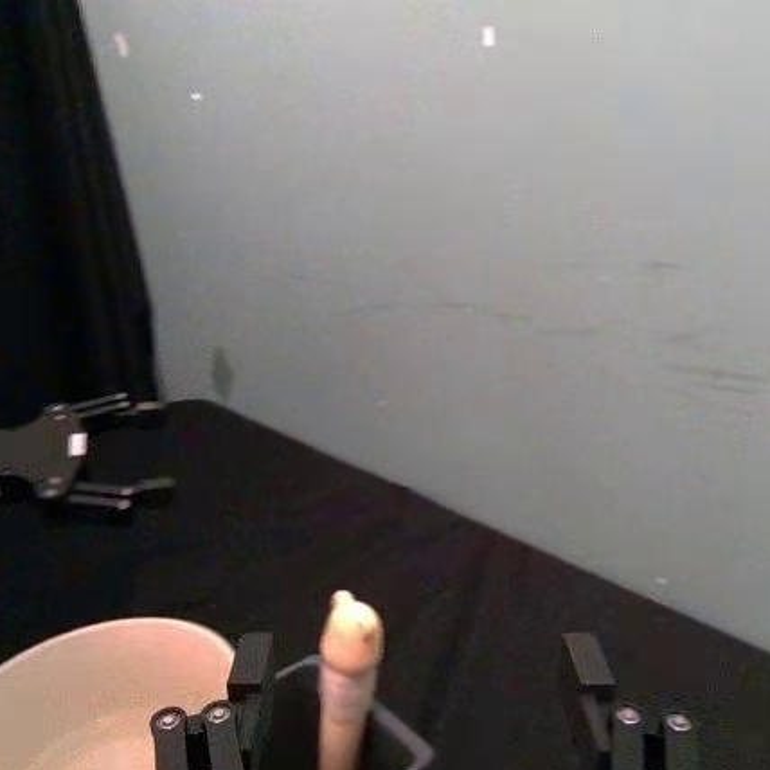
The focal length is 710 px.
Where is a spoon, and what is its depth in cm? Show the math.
Pixel: (348, 693)
Endpoints: (320, 699), (371, 707)
Size in the image = √((371 − 320)² + (707 − 699)²) = 52 px
Real size ≈ 1.6 cm
Depth = focal length × real size ÷ size in the image = 710 × 1.6 ÷ 52 = 21.8 cm
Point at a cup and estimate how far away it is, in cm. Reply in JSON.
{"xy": [56, 758], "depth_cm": 34.2}
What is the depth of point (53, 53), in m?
0.91
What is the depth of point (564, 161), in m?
0.44
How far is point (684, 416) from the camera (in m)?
0.43
